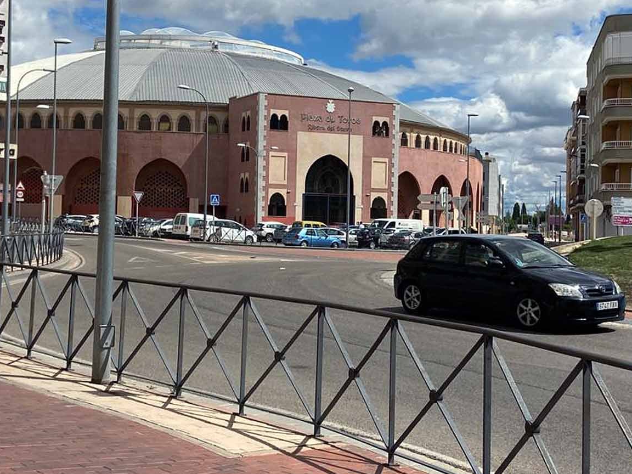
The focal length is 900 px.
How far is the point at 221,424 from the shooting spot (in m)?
7.29

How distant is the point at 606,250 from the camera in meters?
26.2

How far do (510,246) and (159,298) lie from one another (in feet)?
23.7

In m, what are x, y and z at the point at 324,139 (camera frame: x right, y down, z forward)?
(0.74, -8.52, 78.40)

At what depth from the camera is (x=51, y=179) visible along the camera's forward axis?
1468 inches

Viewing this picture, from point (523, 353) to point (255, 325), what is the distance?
251 centimetres

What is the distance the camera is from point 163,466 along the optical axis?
19.0 ft

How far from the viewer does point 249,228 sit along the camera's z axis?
239ft

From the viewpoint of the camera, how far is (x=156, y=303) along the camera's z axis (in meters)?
10.0

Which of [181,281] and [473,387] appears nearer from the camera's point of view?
[473,387]

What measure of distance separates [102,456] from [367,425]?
101 inches

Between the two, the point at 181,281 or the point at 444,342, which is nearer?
the point at 444,342

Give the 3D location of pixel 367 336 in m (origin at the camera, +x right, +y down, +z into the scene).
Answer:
(0.44, 0.85, 7.72)

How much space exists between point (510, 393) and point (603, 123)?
183 feet

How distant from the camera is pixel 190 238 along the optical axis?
190 feet

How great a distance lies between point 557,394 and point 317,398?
7.99 ft

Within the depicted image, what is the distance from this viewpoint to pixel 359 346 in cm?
754

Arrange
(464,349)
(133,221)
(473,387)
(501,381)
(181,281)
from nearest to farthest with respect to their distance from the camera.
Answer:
1. (501,381)
2. (473,387)
3. (464,349)
4. (181,281)
5. (133,221)

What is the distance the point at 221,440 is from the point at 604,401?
9.78 ft

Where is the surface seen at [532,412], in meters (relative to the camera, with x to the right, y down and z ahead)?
(1.34, 1.08, 5.54)

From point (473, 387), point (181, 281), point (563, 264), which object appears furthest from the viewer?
point (181, 281)

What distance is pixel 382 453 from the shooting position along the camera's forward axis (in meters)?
6.52

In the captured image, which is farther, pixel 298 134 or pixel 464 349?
pixel 298 134
